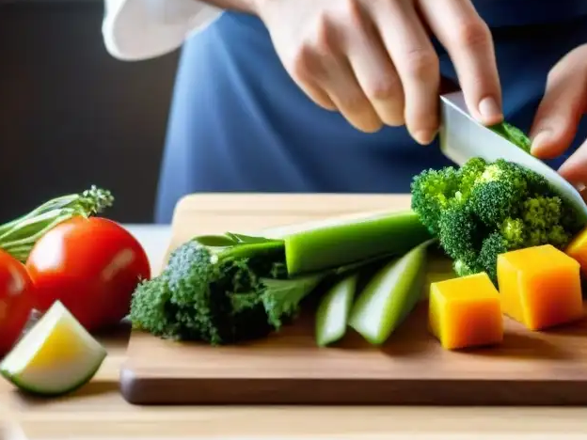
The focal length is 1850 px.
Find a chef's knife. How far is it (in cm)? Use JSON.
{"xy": [496, 147], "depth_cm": 114.2}
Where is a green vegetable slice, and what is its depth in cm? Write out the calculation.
Location: (351, 241)
Endpoints: (287, 254), (424, 227)
Apparent span = √((424 - 287)² + (254 - 227)²) = 140 px
Actual span ≈ 8.3 cm
Depth = focal length · actual span / apparent span = 1850 · 8.3 / 140 = 109.7 cm
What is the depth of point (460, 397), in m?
0.973
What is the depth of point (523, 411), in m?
0.967
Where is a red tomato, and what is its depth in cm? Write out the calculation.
Location: (87, 269)
Endpoints: (26, 259), (147, 278)
Apparent span = √((147 - 26)² + (278 - 259)²) = 122 px
Actual span ≈ 7.0 cm
Depth = focal length · actual span / apparent span = 1850 · 7.0 / 122 = 106.1 cm
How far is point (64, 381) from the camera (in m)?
0.973
